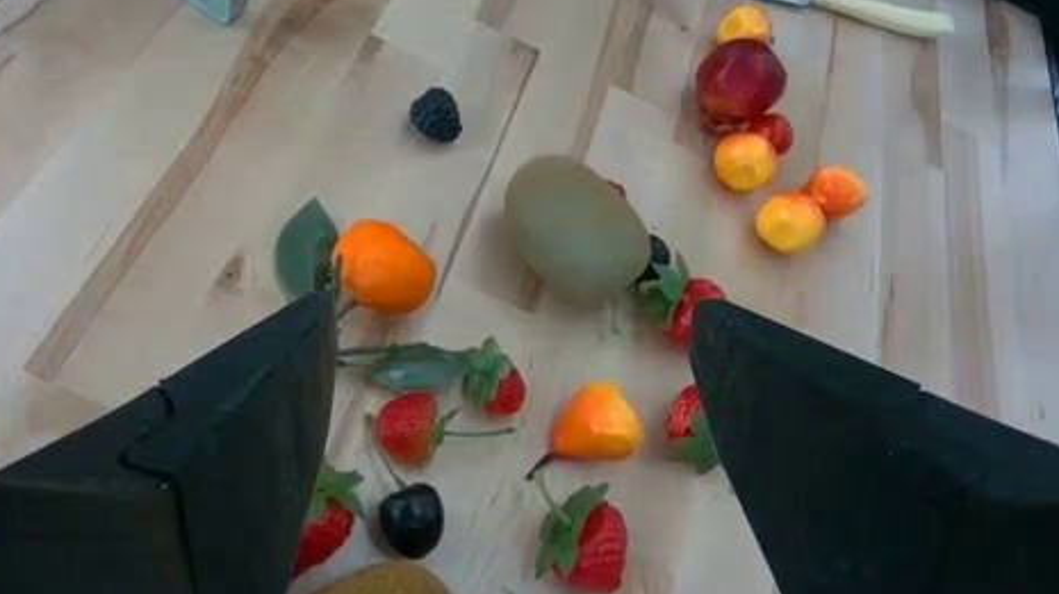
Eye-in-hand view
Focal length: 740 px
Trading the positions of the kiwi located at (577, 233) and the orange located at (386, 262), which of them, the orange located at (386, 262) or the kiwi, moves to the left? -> The kiwi
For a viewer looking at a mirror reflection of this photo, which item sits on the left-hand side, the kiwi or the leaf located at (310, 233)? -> The kiwi
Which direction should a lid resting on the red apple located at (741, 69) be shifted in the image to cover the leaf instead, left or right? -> Left
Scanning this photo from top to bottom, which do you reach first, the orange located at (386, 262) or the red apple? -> The red apple
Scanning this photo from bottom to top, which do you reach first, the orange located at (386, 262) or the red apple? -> The orange
